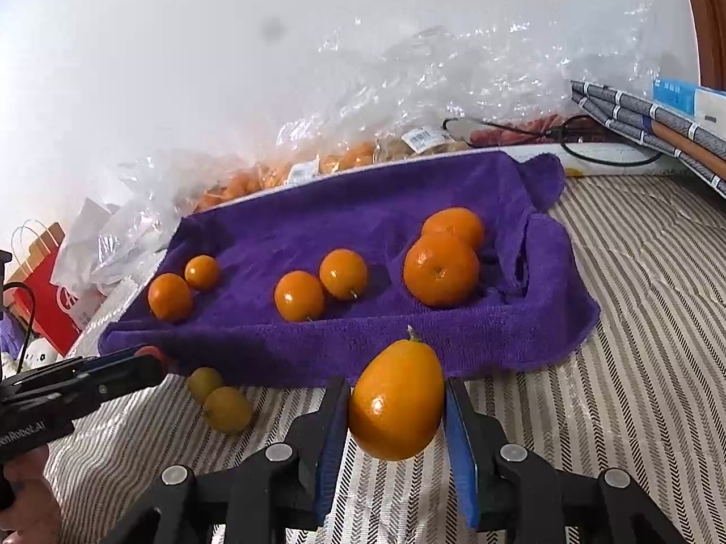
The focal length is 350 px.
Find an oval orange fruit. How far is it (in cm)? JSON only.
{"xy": [396, 400], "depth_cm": 10.1}
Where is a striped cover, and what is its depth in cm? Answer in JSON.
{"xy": [673, 366], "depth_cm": 13.1}
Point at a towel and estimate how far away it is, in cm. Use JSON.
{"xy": [333, 213], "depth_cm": 33.5}
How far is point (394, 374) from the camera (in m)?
0.11
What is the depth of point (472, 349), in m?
0.15
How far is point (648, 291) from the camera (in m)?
0.17
